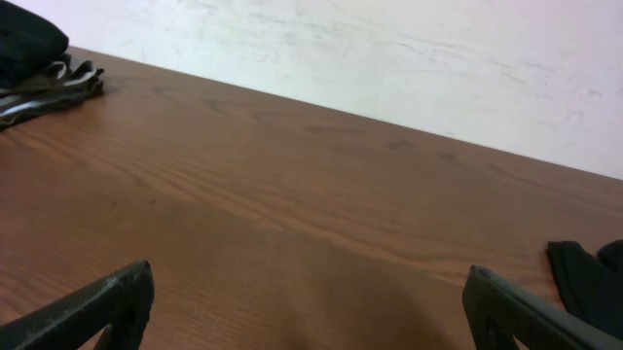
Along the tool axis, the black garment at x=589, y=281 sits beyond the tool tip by 0.18 m.
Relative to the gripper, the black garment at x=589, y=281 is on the right.
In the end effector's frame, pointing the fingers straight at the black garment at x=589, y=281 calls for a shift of 0.29 m to the right and 0.16 m down.
